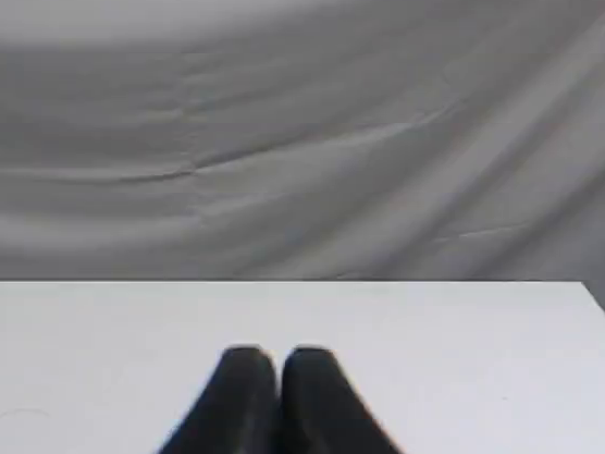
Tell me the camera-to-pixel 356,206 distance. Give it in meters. 1.20 meters
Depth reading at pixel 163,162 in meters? 1.13 meters
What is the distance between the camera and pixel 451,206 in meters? 1.22 meters
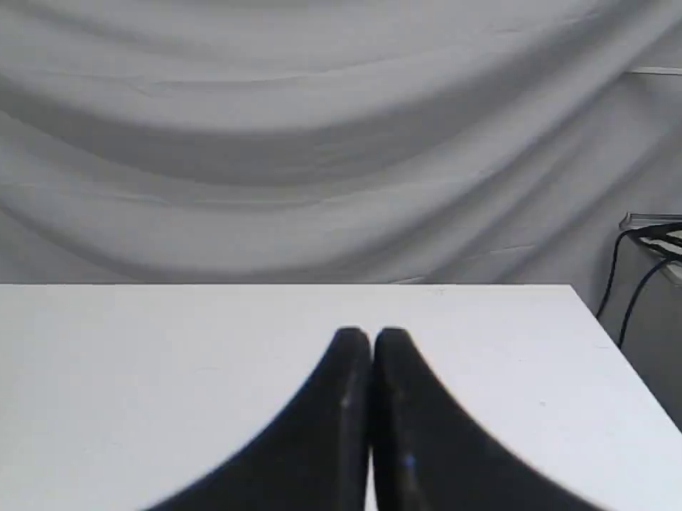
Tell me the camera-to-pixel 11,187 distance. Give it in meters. 1.04 meters
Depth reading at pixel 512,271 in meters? 1.22 meters
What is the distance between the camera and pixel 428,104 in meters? 1.05 meters
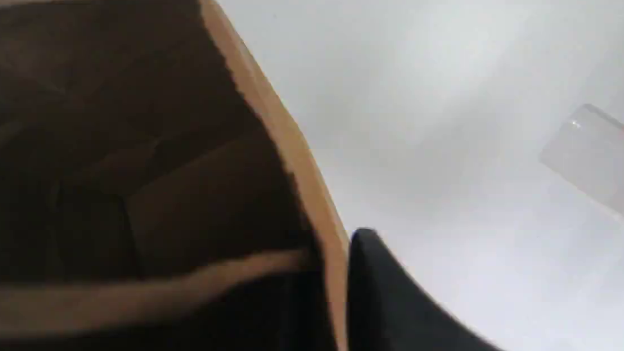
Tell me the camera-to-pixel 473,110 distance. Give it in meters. 0.35 meters
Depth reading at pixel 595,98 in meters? 0.34 meters
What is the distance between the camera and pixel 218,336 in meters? 0.07 meters
